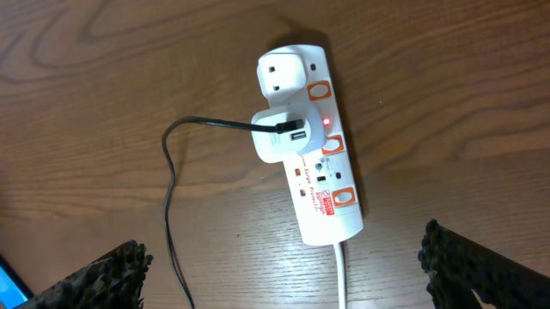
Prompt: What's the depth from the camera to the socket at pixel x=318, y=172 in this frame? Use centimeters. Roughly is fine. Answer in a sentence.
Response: The camera sees the socket at pixel x=318, y=172 at a depth of 28 cm.

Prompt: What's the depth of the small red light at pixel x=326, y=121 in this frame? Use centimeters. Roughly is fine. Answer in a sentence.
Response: The range from the camera to the small red light at pixel x=326, y=121 is 27 cm.

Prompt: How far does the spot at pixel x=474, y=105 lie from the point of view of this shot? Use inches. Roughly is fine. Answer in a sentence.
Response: The spot at pixel x=474, y=105 is at a depth of 10 in.

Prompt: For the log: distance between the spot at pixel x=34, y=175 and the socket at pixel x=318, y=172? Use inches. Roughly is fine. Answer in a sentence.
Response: Between the spot at pixel x=34, y=175 and the socket at pixel x=318, y=172, the distance is 18 in.

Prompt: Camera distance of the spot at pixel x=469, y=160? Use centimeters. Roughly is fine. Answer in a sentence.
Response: The camera sees the spot at pixel x=469, y=160 at a depth of 26 cm.

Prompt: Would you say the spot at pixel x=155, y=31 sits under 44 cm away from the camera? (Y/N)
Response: Y

